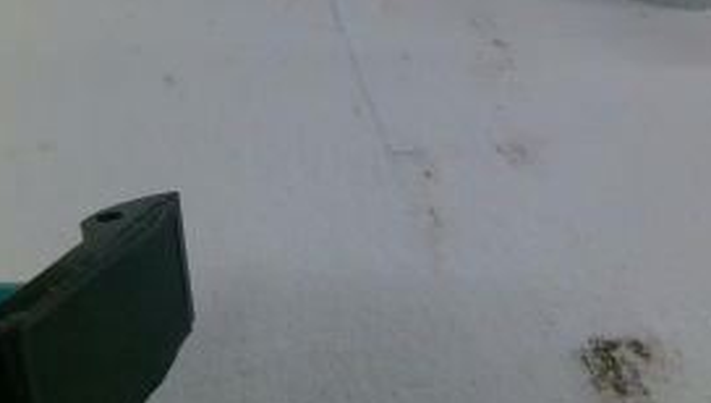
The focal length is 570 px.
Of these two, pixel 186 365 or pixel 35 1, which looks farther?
pixel 35 1

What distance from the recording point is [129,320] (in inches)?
3.03

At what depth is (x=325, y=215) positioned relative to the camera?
0.16 metres

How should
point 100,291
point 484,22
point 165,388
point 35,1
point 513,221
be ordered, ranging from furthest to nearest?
point 484,22 > point 35,1 > point 513,221 > point 165,388 > point 100,291

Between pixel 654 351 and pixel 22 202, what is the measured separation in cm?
17.3

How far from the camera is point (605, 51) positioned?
22.6 cm

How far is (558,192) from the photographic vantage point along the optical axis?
0.18 meters

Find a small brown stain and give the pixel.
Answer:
(623, 367)

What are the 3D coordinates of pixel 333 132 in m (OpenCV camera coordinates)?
(-0.007, -0.022, 0.180)

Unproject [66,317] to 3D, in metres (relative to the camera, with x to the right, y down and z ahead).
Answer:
(-0.031, 0.012, 0.064)

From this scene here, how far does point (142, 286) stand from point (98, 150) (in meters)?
0.10

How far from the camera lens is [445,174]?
0.580ft

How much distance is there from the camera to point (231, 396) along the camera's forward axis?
5.20 inches

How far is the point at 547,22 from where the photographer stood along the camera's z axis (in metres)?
0.23

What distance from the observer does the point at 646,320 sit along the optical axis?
0.16m

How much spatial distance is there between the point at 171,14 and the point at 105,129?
5.5 cm

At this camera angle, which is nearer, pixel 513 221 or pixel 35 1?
pixel 513 221

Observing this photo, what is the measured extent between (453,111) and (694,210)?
8.8 centimetres
